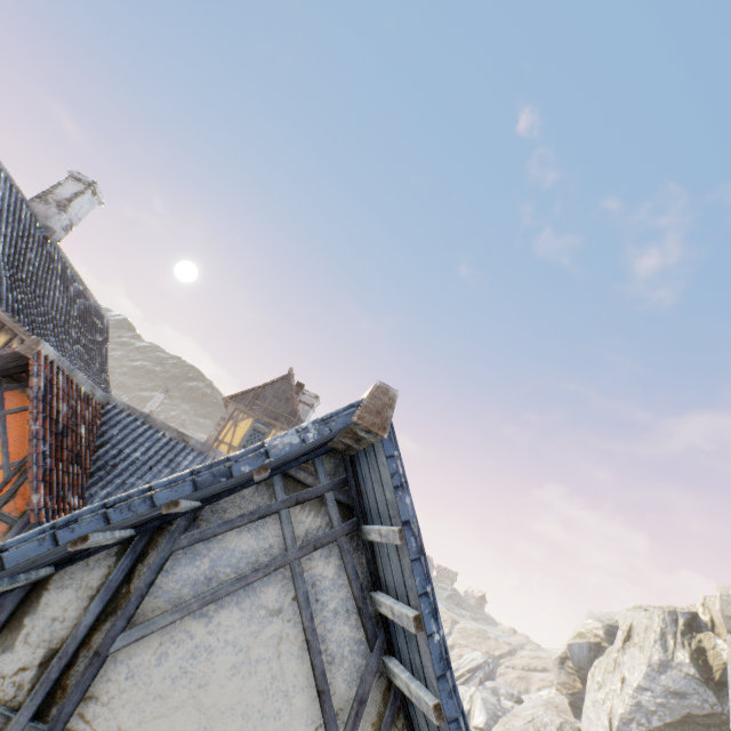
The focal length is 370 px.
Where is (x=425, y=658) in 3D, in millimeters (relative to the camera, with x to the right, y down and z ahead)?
(332, 1623, 2025)

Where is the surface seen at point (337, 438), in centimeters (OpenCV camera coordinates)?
(-20, 53, 265)

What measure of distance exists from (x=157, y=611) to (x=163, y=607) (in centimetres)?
4

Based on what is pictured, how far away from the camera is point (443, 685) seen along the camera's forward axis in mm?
1926

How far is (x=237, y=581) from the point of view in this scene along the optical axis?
2441mm

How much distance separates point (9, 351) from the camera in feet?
18.6

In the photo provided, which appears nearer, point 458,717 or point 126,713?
point 458,717

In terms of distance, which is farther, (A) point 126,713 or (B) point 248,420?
(B) point 248,420

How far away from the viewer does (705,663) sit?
85.9 feet

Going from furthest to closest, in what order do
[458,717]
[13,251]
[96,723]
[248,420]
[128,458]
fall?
[248,420] → [13,251] → [128,458] → [96,723] → [458,717]

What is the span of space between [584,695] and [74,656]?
48.1 meters

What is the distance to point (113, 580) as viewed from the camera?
226cm

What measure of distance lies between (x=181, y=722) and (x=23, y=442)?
19.4 ft

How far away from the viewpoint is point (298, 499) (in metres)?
2.74

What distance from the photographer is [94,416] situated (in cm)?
780

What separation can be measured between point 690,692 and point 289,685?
38349 millimetres

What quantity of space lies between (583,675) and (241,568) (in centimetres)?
4743

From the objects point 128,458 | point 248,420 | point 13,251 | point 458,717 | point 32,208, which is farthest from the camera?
point 248,420

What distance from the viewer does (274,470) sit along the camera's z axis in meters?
2.75

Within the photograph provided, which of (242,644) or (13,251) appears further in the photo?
(13,251)

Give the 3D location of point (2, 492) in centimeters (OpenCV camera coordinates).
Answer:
(-558, 196, 563)

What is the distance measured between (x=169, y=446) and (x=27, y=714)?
23.6ft

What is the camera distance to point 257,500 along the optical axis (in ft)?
8.82
